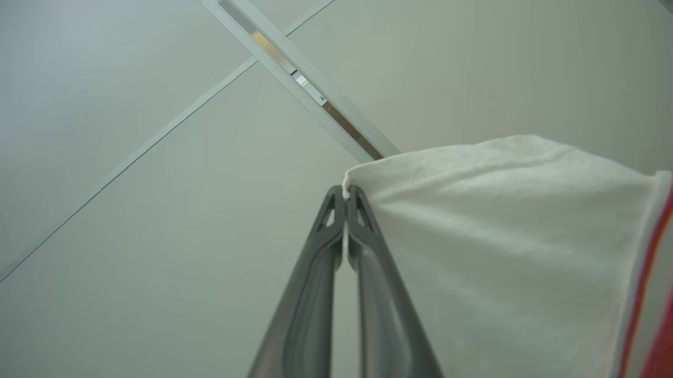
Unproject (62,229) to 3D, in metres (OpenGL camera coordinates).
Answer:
(-0.629, -0.113, -0.562)

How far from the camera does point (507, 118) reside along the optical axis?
0.60 m

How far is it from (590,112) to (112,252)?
117.1 centimetres

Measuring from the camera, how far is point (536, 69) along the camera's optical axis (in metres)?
0.62

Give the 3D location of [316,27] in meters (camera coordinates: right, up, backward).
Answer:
(-0.047, 0.386, -0.638)

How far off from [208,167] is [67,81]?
1.440 ft

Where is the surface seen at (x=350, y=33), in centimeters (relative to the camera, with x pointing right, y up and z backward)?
(3.7, 37.0, -63.6)

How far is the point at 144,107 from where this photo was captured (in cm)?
60.1

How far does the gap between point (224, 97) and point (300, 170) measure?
0.26 metres

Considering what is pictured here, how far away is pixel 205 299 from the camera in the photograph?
542mm

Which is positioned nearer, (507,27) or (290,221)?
(290,221)

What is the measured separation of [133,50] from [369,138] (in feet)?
2.06

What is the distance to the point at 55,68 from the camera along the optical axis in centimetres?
60.9

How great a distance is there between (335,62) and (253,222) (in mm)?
428

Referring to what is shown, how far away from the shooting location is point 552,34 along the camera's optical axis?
0.64 metres

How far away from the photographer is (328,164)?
588 mm

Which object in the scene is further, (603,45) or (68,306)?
(603,45)

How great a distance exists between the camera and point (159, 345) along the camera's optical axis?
1.725ft

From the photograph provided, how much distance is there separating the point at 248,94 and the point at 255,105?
0.112ft

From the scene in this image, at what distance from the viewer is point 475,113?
1.967ft
